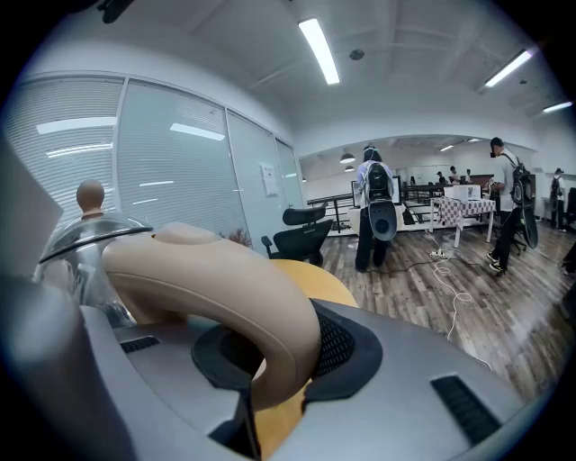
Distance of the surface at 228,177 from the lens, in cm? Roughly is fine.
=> ~126 centimeters
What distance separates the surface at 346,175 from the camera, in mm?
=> ~3678 millimeters
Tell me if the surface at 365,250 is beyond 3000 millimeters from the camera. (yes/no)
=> no
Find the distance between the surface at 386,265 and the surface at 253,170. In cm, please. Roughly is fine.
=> ~222 centimeters
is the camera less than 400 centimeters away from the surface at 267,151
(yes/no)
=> yes
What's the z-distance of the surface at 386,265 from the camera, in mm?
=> ~1651 millimeters
